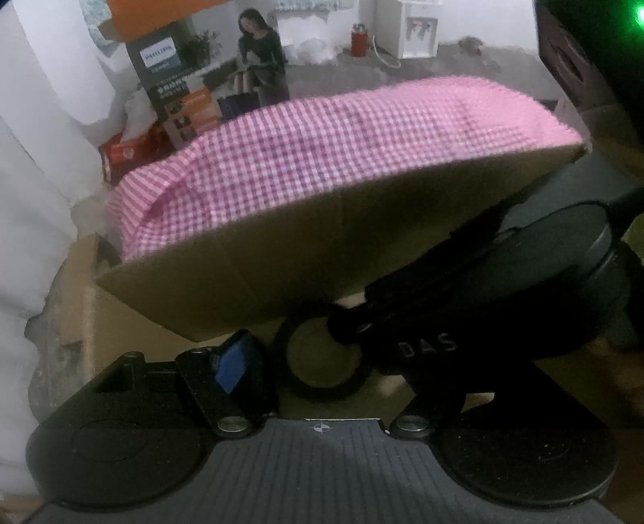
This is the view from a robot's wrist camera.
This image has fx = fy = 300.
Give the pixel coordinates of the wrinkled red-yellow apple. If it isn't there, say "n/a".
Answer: n/a
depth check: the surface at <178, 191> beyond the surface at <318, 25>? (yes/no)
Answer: no
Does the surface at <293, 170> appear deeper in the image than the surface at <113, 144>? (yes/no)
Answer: no
